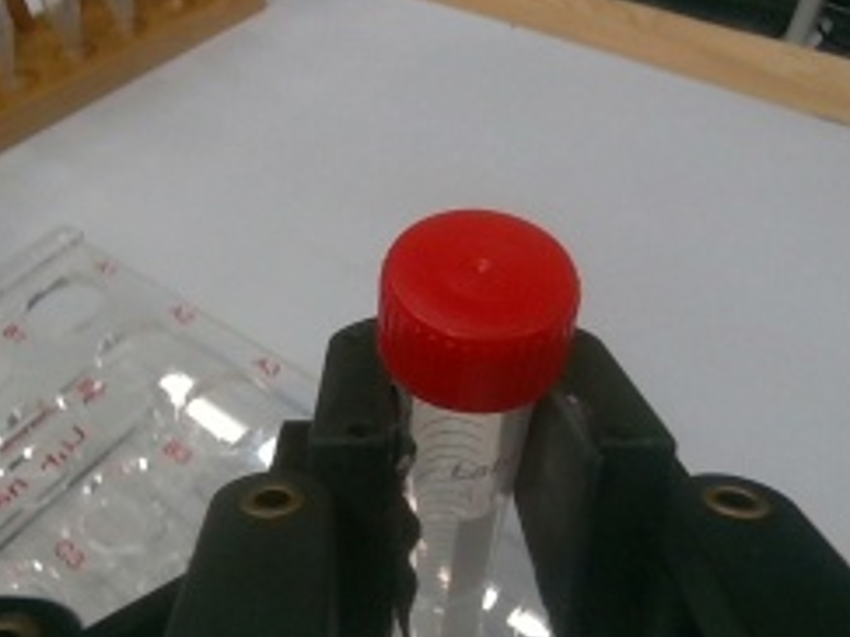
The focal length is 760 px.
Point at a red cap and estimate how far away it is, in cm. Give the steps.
Location: (480, 281)
Opposite edges: (479, 211), (479, 411)
Apparent span = 411 - 211 = 200 px
True span ~ 1.8 cm
Distance = focal length * true span / apparent span = 760 * 1.8 / 200 = 6.8 cm
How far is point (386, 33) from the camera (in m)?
0.377
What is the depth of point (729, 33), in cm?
40.7
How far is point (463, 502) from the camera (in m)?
0.080
